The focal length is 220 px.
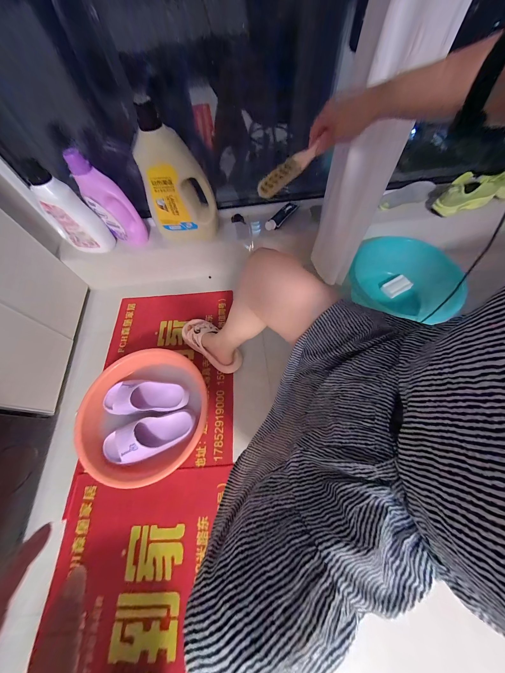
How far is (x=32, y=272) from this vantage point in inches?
30.57

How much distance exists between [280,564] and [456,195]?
1.170 m

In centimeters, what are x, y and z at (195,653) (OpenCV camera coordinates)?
(-5.4, 29.8, 20.4)

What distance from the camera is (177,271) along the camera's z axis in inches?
37.62

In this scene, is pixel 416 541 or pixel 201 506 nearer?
pixel 416 541

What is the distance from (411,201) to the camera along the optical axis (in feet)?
2.853

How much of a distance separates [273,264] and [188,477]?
0.647 metres

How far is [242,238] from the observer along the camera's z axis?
0.899 m

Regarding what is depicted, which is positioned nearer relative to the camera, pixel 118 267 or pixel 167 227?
pixel 167 227

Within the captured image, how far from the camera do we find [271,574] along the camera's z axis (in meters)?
0.236

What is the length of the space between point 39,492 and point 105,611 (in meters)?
0.394

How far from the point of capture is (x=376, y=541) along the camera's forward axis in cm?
27.0

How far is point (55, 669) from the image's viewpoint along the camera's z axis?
18.26 inches

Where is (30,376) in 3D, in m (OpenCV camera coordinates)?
(-0.707, 0.127, 0.689)

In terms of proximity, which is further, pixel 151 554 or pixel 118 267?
pixel 118 267

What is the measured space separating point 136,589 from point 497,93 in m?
1.145

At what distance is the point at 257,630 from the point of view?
0.686ft

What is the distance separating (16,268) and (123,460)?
747mm

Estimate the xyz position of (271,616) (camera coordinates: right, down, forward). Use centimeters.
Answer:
(1.9, 27.8, 21.5)

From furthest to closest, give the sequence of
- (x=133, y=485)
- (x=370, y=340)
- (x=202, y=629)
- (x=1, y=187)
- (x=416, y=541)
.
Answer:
(x=1, y=187) → (x=133, y=485) → (x=370, y=340) → (x=416, y=541) → (x=202, y=629)

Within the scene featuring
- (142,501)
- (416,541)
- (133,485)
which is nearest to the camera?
(416,541)

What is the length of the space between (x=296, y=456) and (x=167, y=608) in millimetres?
573

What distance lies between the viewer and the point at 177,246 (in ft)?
2.858
